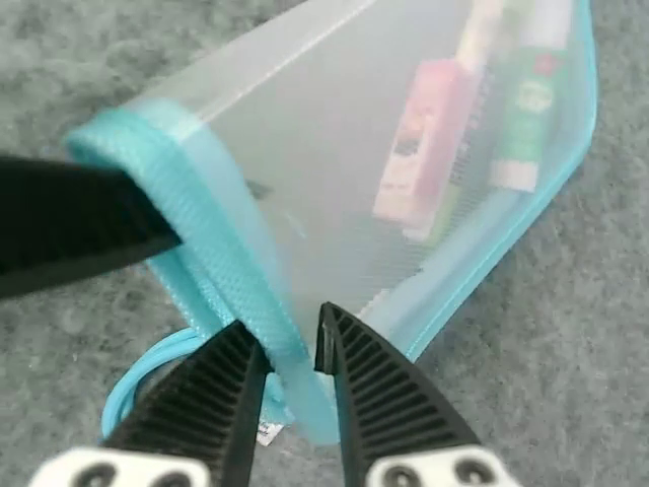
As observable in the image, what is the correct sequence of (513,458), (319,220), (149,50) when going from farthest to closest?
(513,458), (149,50), (319,220)

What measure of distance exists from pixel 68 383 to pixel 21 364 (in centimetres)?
2.0

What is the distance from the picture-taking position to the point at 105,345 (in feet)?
0.629

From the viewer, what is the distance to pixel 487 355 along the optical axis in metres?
0.226

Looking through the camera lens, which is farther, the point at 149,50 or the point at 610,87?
the point at 610,87

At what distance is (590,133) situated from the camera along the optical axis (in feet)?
0.782

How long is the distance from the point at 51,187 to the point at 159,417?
4.9cm

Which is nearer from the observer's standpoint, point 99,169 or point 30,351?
point 99,169

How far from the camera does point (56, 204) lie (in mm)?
89

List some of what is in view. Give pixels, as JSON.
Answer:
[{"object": "green-and-white glue stick", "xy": [526, 111]}, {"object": "pink eraser", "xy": [420, 142]}]

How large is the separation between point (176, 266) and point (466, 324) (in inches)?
5.77

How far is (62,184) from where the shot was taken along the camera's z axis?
0.090 m

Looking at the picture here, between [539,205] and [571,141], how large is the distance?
0.035 metres

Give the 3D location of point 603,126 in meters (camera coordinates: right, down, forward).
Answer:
(0.145, -0.063, 0.247)

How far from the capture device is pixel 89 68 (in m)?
0.192

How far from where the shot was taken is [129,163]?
0.096 metres

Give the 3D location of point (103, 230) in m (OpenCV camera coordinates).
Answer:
(-0.048, -0.003, 0.097)

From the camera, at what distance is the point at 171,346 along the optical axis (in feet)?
0.632
